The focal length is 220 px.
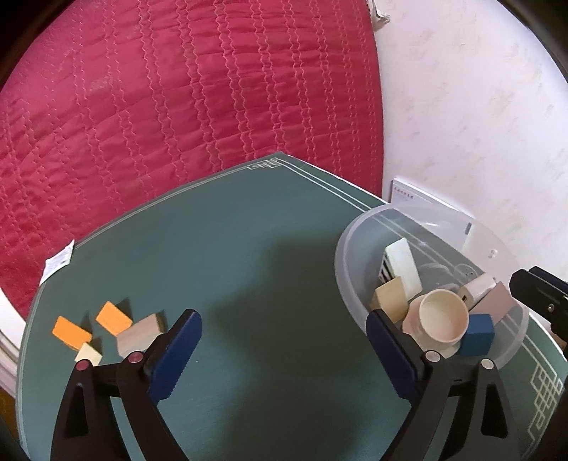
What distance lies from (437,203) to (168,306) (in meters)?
0.90

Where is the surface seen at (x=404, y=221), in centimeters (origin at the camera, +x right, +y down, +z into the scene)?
(15.8, -3.7, 25.9)

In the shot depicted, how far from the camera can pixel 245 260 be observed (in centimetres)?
26.3

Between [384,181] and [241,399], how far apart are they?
3.333ft

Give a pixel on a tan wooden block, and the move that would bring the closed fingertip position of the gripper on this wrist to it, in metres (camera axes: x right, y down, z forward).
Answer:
(389, 300), offset (0.090, 0.009, 0.039)

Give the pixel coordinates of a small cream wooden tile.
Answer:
(89, 353)

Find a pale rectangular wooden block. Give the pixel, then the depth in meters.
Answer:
[138,333], 0.178 meters

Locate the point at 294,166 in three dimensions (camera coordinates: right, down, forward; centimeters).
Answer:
(2.2, -19.1, 47.6)

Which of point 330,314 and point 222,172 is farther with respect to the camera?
point 222,172

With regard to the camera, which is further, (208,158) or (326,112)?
(326,112)

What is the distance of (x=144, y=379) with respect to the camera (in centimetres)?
5.5

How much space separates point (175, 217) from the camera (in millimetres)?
374

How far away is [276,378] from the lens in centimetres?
15.3

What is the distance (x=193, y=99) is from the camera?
0.42 meters

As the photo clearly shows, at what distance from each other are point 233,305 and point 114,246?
1.045 ft

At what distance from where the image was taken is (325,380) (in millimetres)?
147

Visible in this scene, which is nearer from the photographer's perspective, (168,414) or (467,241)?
(168,414)

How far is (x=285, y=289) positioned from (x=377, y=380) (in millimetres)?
127

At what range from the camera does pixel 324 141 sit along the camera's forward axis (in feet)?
2.16

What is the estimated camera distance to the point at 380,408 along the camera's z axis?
0.12 metres
